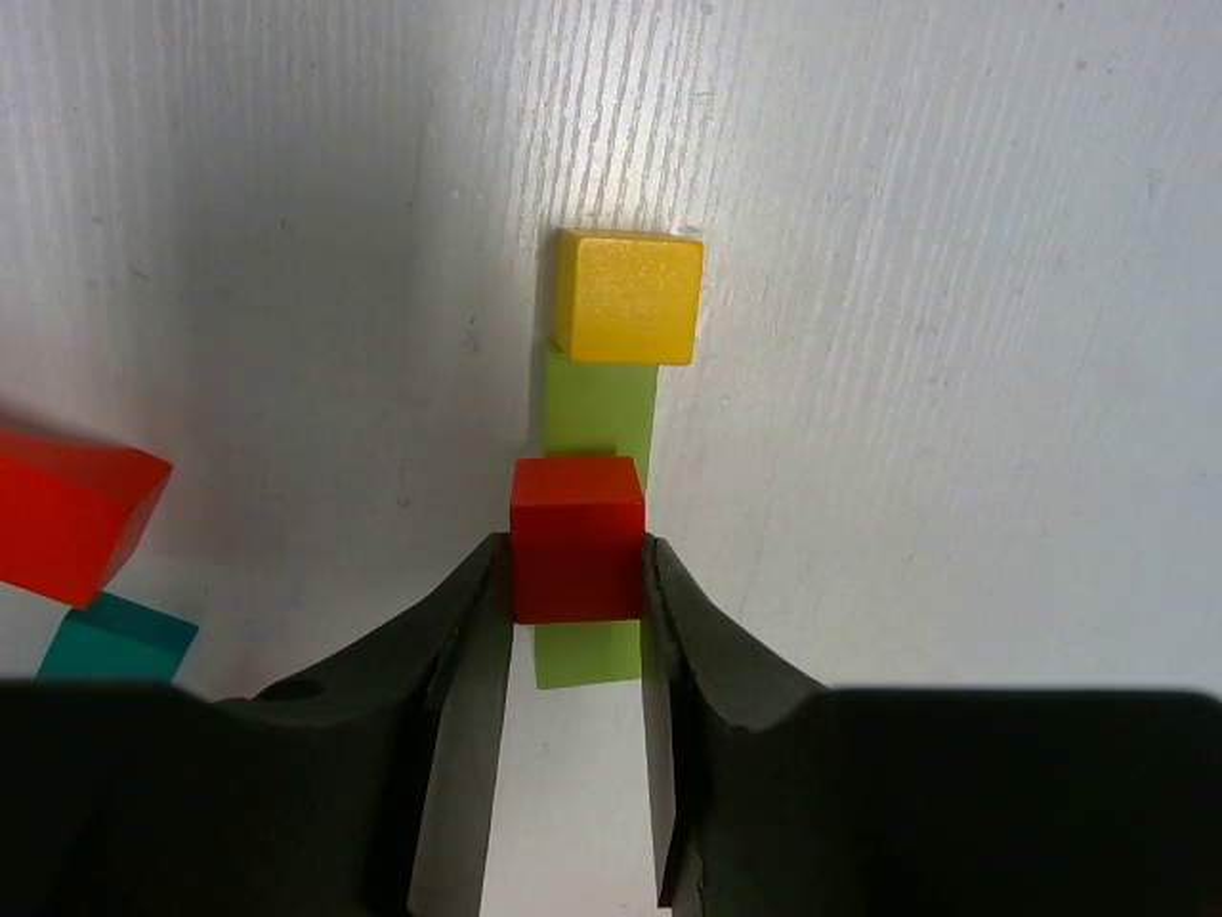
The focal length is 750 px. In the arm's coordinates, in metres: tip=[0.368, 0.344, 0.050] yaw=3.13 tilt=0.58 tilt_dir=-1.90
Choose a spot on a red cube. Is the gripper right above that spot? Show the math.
Red cube: at (575, 505)
Where the gripper would land: (580, 552)
Offset right in the picture: about -0.001 m
Offset up in the picture: about 0.011 m
Picture right, in the arm's axes = (cos(yaw), sin(yaw)) = (cos(3.13), sin(3.13)) = (-1.000, 0.012)
Picture up, in the arm's axes = (-sin(yaw), cos(yaw)) = (-0.012, -1.000)
Move = offset right * picture right + offset up * picture up = -0.001 * (-1.000, 0.012) + 0.011 * (-0.012, -1.000) = (0.001, -0.011) m
Goal = tip + move = (0.368, 0.344) + (0.001, -0.011) = (0.369, 0.333) m
Length of the move = sqrt(0.001^2 + (-0.011)^2) = 0.011 m
Lined up (within 0.02 m)? 0.011 < 0.02, so yes
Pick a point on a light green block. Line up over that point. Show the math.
Light green block: at (596, 402)
Where the gripper would land: (580, 552)
Offset right in the picture: about 0.007 m
Offset up in the picture: about 0.025 m
Picture right, in the arm's axes = (cos(yaw), sin(yaw)) = (cos(3.13), sin(3.13)) = (-1.000, 0.012)
Picture up, in the arm's axes = (-sin(yaw), cos(yaw)) = (-0.012, -1.000)
Move = offset right * picture right + offset up * picture up = 0.007 * (-1.000, 0.012) + 0.025 * (-0.012, -1.000) = (-0.007, -0.025) m
Goal = tip + move = (0.368, 0.344) + (-0.007, -0.025) = (0.361, 0.319) m
Length of the move = sqrt((-0.007)^2 + (-0.025)^2) = 0.026 m
Lined up before moving (within 0.02 m)? 0.026 >= 0.02, so no
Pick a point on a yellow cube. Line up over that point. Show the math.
Yellow cube: at (631, 285)
Where the gripper would land: (580, 552)
Offset right in the picture: about 0.011 m
Offset up in the picture: about 0.050 m
Picture right, in the arm's axes = (cos(yaw), sin(yaw)) = (cos(3.13), sin(3.13)) = (-1.000, 0.012)
Picture up, in the arm's axes = (-sin(yaw), cos(yaw)) = (-0.012, -1.000)
Move = offset right * picture right + offset up * picture up = 0.011 * (-1.000, 0.012) + 0.050 * (-0.012, -1.000) = (-0.012, -0.050) m
Goal = tip + move = (0.368, 0.344) + (-0.012, -0.050) = (0.356, 0.294) m
Length of the move = sqrt((-0.012)^2 + (-0.050)^2) = 0.051 m
Lined up before moving (within 0.02 m)? 0.051 >= 0.02, so no
